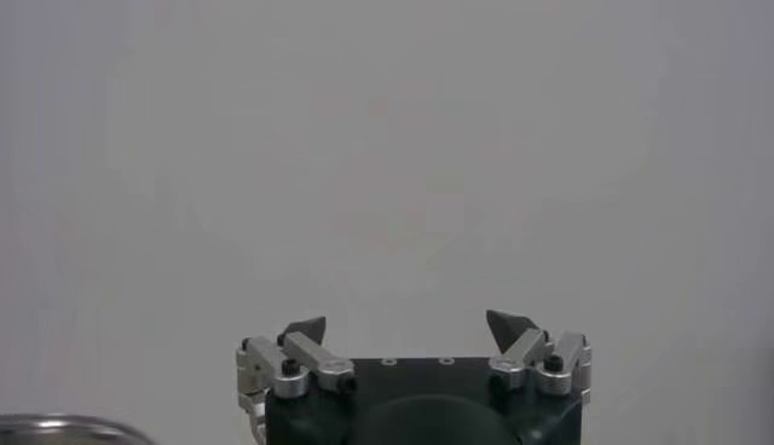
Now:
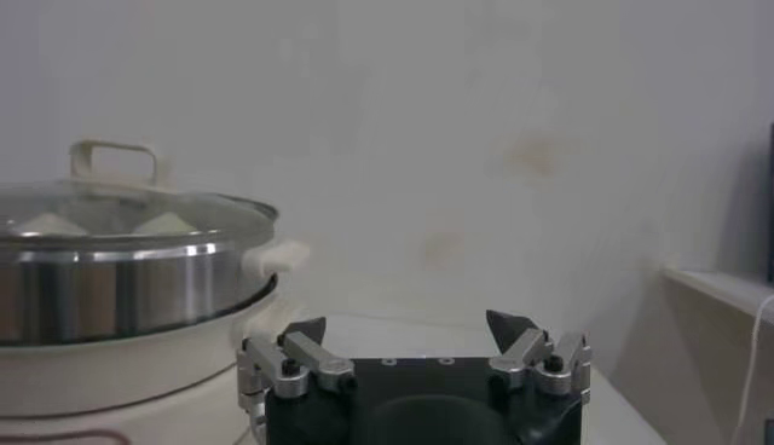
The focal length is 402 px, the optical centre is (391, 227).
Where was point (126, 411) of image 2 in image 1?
out of view
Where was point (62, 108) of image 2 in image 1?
out of view
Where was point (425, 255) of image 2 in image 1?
out of view
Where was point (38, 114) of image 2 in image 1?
out of view
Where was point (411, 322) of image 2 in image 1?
out of view
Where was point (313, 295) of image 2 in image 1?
out of view
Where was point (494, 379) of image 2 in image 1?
on the gripper
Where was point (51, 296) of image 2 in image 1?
out of view
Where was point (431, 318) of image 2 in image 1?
out of view
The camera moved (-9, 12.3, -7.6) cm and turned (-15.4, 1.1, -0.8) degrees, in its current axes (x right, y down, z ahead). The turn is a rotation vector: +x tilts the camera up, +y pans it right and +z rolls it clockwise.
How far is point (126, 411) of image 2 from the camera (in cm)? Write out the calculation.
Same point in image 1: out of view, so can't triangulate
Estimated depth: about 29.3 cm
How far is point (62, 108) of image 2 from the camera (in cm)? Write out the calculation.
Same point in image 1: out of view, so can't triangulate
Estimated depth: about 68.6 cm
